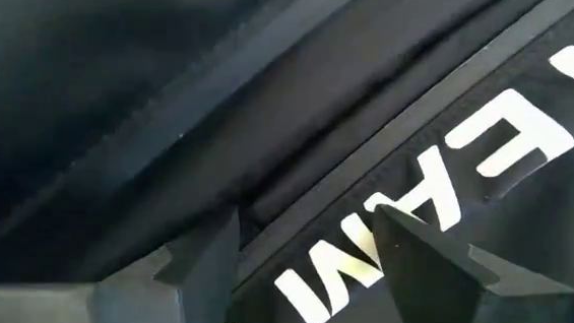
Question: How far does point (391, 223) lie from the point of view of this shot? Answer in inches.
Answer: approximately 3.6 inches

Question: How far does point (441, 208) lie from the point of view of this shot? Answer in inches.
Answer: approximately 4.3 inches

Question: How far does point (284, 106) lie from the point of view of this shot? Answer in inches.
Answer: approximately 4.4 inches

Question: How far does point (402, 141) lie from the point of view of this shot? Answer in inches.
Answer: approximately 4.3 inches

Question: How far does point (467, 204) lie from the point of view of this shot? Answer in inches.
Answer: approximately 4.3 inches

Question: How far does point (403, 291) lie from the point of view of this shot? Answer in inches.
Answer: approximately 3.4 inches

